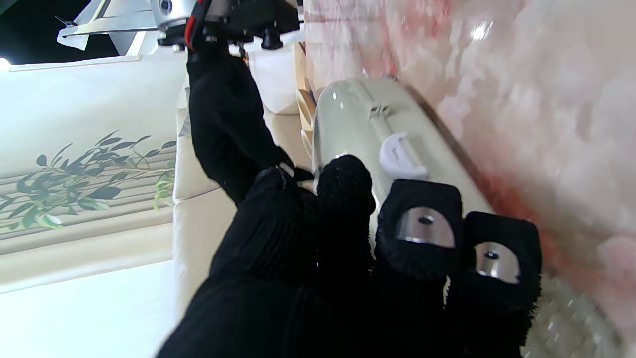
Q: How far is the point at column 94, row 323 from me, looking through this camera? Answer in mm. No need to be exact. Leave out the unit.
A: 455
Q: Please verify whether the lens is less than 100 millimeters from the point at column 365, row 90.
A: Nope.
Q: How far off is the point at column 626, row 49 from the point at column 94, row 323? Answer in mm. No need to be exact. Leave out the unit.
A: 689
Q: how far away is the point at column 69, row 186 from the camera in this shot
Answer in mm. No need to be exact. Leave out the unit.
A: 651
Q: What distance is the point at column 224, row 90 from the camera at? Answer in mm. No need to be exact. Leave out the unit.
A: 199
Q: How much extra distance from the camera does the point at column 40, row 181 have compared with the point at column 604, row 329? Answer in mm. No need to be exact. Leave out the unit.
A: 518
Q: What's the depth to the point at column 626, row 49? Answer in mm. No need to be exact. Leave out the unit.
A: 116
